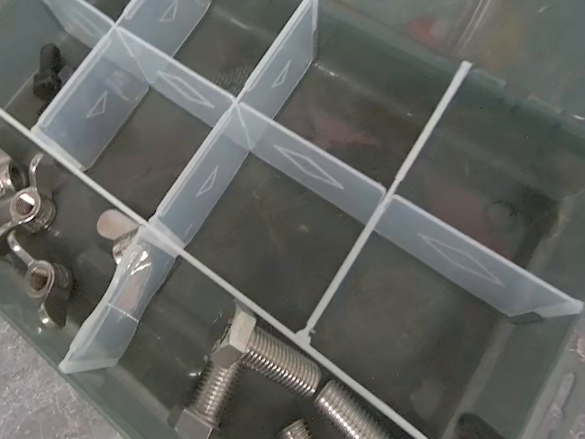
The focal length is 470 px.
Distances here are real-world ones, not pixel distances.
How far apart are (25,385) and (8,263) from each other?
0.192 ft

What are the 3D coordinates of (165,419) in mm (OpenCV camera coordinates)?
(-59, 85, 212)

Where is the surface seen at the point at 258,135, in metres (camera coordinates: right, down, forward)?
(-0.017, -0.037, 0.217)

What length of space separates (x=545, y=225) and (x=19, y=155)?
0.914ft

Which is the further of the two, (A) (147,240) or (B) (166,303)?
(B) (166,303)

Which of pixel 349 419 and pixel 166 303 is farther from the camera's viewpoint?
pixel 166 303

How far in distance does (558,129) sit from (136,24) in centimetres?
19.6

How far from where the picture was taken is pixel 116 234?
23.1 centimetres

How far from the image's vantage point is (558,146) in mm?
220

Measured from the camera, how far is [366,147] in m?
0.25

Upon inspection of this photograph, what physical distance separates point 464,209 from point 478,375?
71 millimetres

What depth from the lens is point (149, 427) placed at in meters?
0.19

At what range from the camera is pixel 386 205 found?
18.6cm

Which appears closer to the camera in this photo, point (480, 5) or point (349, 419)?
point (349, 419)

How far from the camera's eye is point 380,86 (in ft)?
0.83

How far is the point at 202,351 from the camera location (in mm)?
226

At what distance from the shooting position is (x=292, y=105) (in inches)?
10.15

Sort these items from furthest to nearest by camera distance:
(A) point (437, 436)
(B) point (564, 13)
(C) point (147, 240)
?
(B) point (564, 13), (A) point (437, 436), (C) point (147, 240)

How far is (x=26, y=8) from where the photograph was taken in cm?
23.8

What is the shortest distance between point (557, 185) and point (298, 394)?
152 mm

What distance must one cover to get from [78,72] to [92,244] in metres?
0.09

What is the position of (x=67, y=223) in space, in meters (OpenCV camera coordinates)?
(-0.124, 0.002, 0.242)

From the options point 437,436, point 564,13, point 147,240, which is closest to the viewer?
point 147,240
